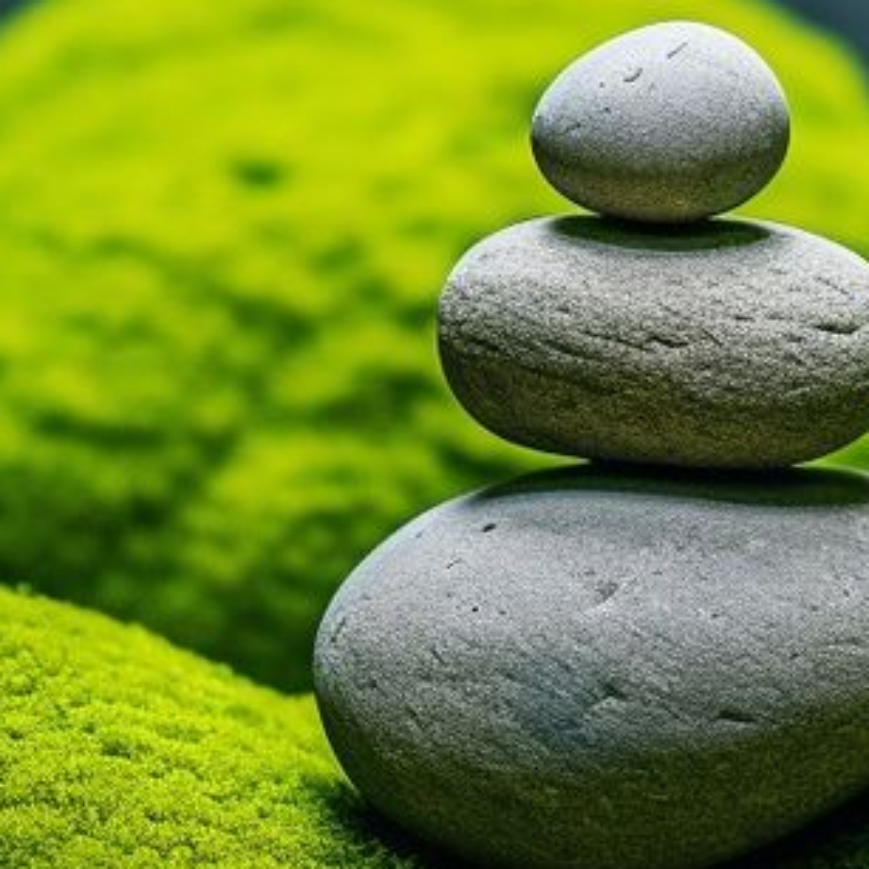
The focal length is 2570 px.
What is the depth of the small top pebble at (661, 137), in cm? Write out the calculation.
Edge pixels: (531, 123), (790, 123)
True span ≈ 24.6 cm
Span in the image = 790 - 531 = 259 px
Depth = focal length * true span / span in the image = 2570 * 24.6 / 259 = 244.1 cm
